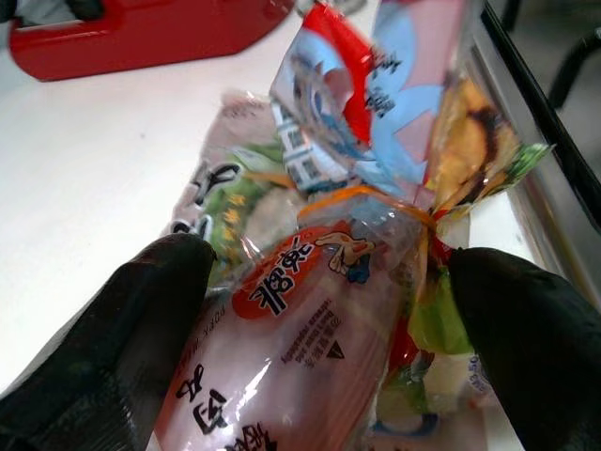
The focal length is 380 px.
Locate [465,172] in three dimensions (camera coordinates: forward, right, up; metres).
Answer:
(0.110, 0.049, 0.014)

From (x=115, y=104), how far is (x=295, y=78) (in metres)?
0.242

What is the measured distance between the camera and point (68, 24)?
322mm

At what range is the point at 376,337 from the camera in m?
0.088

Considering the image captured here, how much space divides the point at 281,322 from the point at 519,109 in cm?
18.1

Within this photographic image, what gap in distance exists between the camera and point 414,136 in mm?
101

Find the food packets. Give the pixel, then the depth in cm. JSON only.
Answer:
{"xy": [310, 309], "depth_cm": 8.6}

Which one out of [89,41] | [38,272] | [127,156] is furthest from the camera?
[89,41]

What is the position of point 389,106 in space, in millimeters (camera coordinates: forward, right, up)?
(102, 24, 31)

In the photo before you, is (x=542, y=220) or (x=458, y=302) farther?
(x=542, y=220)

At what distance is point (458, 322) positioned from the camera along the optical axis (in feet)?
0.331

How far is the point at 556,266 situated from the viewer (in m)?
0.136

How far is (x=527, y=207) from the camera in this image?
0.157 meters

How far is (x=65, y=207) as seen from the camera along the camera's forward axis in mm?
224

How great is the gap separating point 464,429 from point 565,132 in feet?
0.463

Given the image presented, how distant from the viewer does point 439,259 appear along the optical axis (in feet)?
0.337

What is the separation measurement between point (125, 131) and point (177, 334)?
23.3 centimetres

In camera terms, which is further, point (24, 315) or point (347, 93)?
point (24, 315)
